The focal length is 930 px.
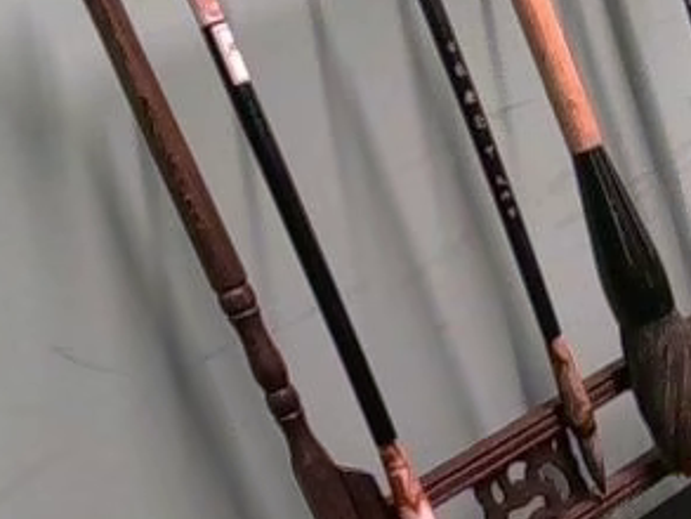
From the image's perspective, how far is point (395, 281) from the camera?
1.319ft

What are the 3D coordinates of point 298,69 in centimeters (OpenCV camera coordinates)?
(-1.9, -7.5, 37.6)

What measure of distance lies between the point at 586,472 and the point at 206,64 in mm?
223

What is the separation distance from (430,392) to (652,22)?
0.694 feet

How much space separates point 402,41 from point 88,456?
21.2cm

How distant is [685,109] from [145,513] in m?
0.325

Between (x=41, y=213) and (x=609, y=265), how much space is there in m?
0.218

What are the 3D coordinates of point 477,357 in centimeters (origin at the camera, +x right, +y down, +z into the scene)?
(6.0, 4.5, 42.2)

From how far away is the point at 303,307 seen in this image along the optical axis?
39.6cm

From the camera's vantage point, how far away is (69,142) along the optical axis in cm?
35.4

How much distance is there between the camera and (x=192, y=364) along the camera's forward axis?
14.98 inches

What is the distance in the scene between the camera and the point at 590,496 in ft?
1.138

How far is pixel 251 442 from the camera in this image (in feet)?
1.290

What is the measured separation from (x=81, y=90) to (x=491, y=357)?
21.1 cm

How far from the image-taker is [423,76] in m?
0.394

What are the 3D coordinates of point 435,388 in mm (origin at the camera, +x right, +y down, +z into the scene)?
(40, 58, 416)

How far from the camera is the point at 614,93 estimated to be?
455mm

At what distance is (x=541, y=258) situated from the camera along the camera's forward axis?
0.442 m
